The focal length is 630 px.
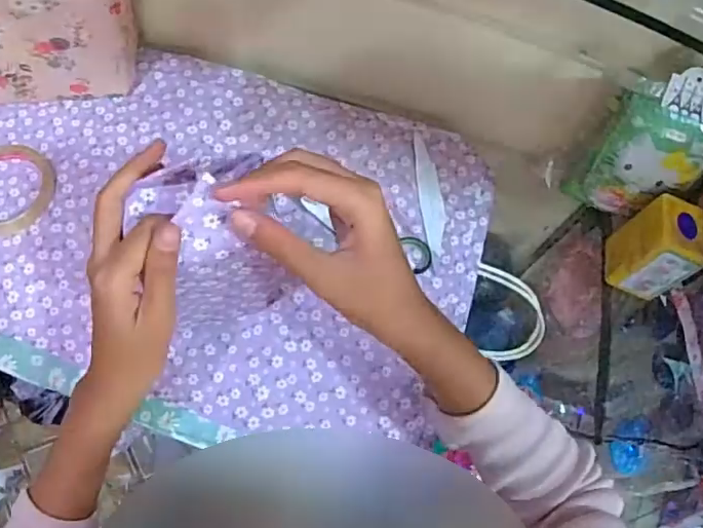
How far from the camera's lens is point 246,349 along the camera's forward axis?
0.506m

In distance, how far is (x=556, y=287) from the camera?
751mm

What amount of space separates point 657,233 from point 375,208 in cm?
32.8

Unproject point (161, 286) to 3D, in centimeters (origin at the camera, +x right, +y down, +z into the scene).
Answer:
(-10.4, 1.3, 33.7)

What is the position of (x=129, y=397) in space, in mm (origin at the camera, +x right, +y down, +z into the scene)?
(-129, 82, 355)

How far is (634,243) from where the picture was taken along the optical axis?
1.824ft

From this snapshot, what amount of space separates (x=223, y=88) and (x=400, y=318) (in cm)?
33.7

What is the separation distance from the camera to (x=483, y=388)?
1.256 ft

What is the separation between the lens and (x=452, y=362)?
368 millimetres

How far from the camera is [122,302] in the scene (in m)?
0.333

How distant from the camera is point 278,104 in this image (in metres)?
0.581

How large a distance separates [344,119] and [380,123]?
1.43 inches

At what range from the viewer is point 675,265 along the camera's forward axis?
53.9cm

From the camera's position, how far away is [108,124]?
0.547 meters

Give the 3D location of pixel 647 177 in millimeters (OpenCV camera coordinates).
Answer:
(282, -69, 538)
